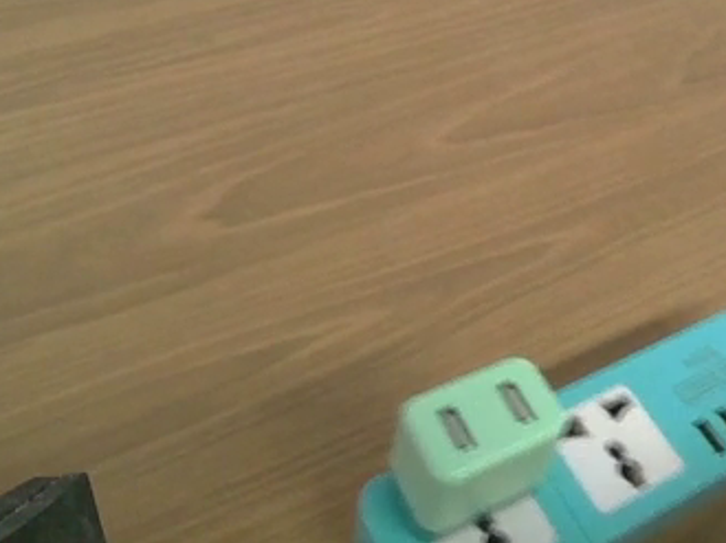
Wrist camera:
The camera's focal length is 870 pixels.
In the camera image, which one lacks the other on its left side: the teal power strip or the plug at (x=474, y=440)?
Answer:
the plug
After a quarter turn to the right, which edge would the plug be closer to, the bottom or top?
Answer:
bottom
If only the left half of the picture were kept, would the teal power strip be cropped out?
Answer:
yes
